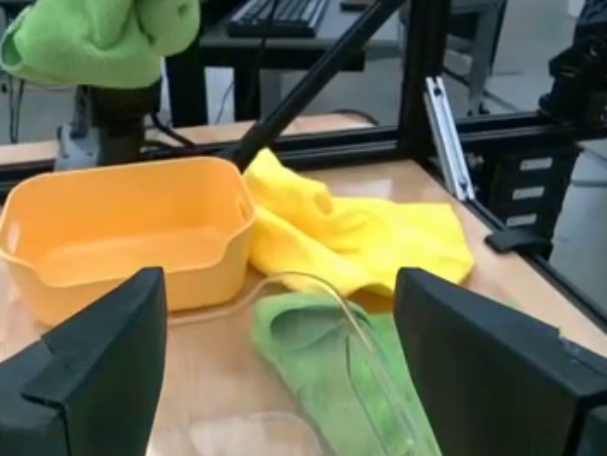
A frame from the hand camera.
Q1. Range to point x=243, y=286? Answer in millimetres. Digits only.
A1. 488

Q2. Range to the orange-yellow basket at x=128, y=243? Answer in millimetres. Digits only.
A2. 532

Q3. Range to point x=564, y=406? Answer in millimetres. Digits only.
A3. 65

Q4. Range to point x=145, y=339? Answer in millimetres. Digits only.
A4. 85

